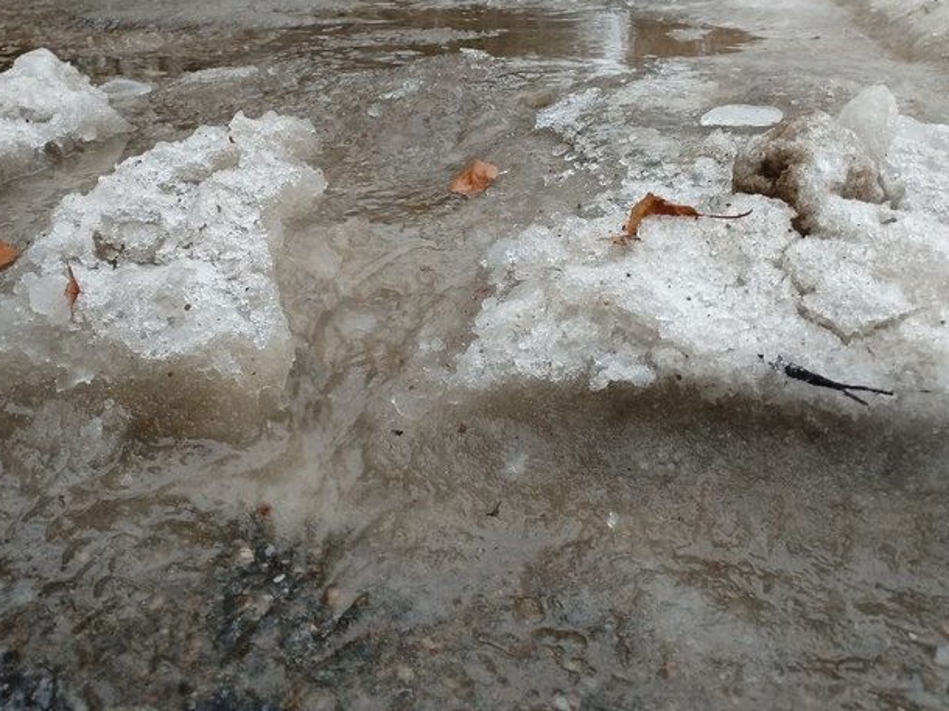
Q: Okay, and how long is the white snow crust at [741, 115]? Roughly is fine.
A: 5cm
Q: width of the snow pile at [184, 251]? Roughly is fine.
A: 13cm
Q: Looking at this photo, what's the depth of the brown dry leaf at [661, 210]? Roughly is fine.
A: 46cm
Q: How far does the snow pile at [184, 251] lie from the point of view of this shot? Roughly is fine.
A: 46cm
